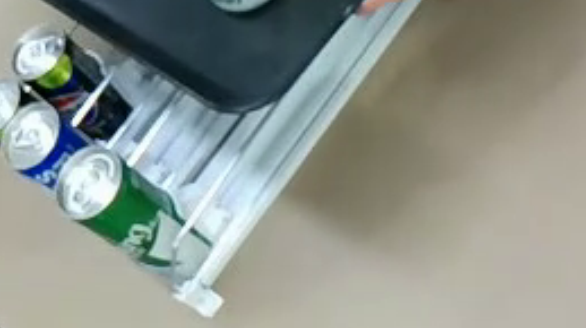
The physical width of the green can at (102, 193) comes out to 0.046 m.
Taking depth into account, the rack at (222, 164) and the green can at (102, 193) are 0.156 m apart.
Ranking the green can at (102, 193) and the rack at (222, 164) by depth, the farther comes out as the rack.
